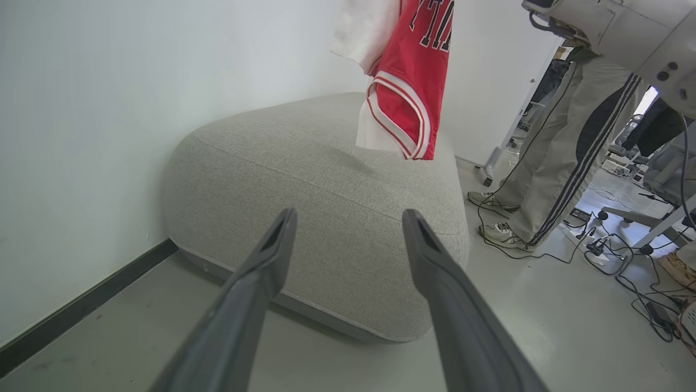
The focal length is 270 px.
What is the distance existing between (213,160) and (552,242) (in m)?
1.572

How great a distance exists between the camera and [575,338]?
0.781 meters

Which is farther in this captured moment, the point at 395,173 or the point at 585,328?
the point at 585,328

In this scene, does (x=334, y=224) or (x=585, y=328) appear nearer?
(x=334, y=224)

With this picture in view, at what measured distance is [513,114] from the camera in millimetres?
1657

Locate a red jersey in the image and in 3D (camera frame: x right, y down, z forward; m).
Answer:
(405,65), at (0.070, -0.192, 0.347)

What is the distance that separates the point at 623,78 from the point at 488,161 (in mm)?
1057

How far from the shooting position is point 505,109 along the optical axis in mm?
1658

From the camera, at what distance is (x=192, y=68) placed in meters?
0.470

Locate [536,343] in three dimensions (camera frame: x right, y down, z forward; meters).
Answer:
(0.528, 0.391, 0.729)

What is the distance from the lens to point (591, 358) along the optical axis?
730 mm

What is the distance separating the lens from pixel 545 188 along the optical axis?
933 mm

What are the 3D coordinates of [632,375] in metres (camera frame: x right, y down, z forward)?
(0.826, 0.498, 0.708)

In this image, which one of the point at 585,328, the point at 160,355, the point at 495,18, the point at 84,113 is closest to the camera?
the point at 84,113

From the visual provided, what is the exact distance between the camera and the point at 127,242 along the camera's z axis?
485 millimetres

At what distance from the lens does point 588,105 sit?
2.783ft

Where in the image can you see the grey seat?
[326, 179]

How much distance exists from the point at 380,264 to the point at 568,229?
165.1cm

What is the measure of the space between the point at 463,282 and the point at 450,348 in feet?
0.068
